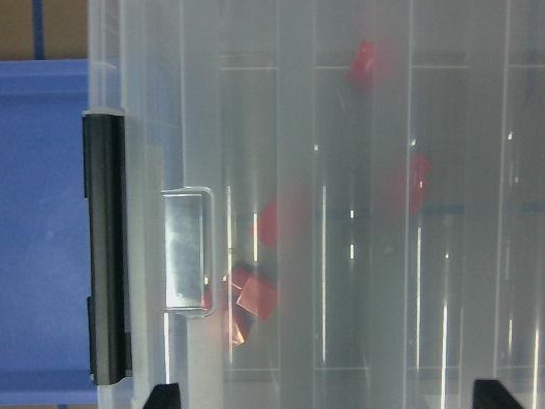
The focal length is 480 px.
Query: If you measured straight from point (65, 363) to point (38, 335) with a ruler, what would you get in meters?
Result: Approximately 0.040 m.
Query: For this image, is point (61, 198) less than 0.31 m away from the camera? True or false?
Result: False.
Query: Now find how far point (2, 389) is from point (26, 69). I need it in meters.
Result: Approximately 0.317 m.
Query: I want to know how far point (65, 363) is from the camera. I need it in meters.
Result: Approximately 0.497 m.
Query: what depth is point (50, 375) at
I need it in meters.
Result: Approximately 0.494 m.
Query: Point (50, 375) to point (44, 281), how far in meters?
Result: Approximately 0.098 m.
Query: Distance of point (2, 389) from camera < 0.31 m? True or false?
Result: False.
